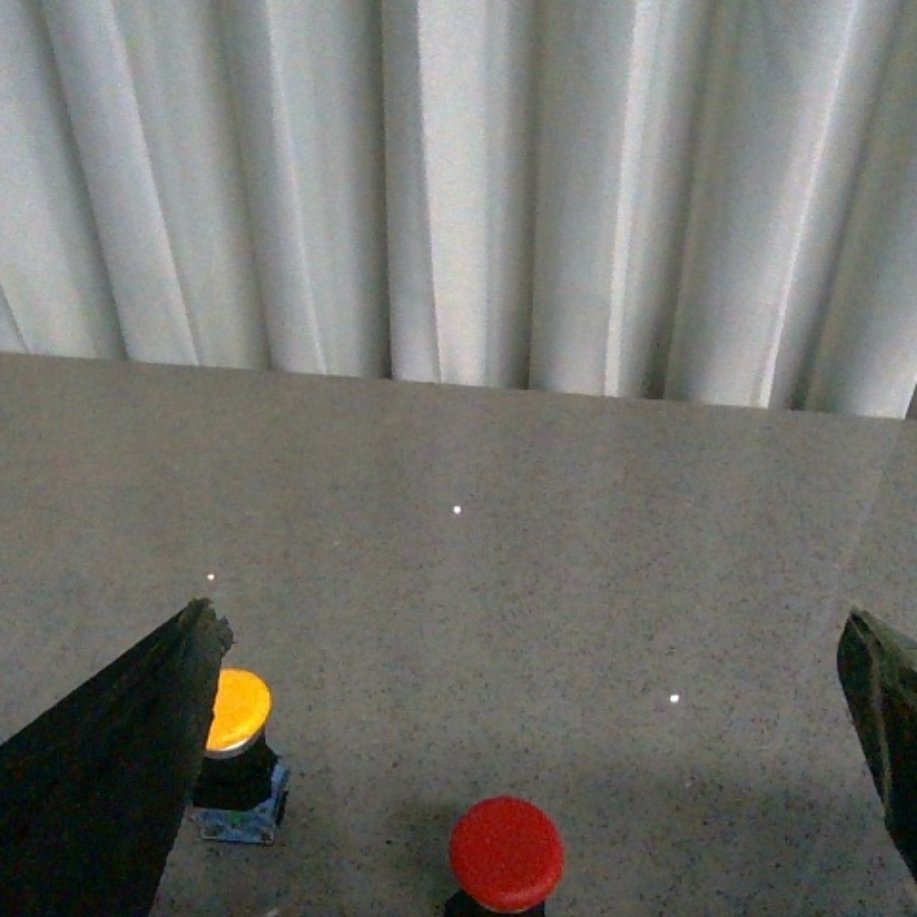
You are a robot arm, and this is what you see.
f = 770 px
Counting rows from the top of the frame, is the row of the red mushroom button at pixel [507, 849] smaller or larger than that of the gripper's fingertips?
larger

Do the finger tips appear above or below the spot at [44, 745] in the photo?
above

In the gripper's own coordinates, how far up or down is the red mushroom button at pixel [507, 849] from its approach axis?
down by 172 millimetres

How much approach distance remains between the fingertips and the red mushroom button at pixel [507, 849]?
~82 millimetres

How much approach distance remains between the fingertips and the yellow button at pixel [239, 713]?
~136 millimetres

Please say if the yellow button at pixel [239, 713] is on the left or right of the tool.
left

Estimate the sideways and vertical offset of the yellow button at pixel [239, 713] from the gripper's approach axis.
left by 94 millimetres, down by 166 millimetres

